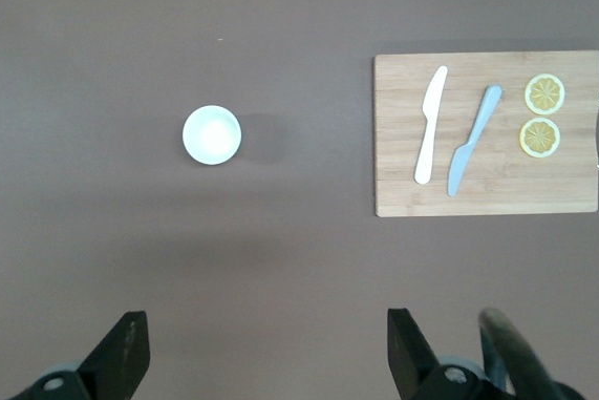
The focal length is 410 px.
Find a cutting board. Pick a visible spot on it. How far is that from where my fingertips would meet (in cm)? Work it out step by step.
Where the fingertips would meet: pixel (267, 315), depth ≈ 16.4 cm
Cutting board: pixel (505, 182), depth ≈ 60.8 cm
Forward = object depth - fingertip depth = 60.8 - 16.4 = 44.4 cm
Right of the fingertips ≈ 32.8 cm
Down from the fingertips ≈ -3.8 cm
Total distance = √(forward² + right² + down²) = √(44.4² + 32.8² + (-3.8)²) = 55.3 cm
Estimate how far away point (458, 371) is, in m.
0.102
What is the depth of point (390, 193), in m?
0.610
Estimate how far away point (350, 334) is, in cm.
63.2
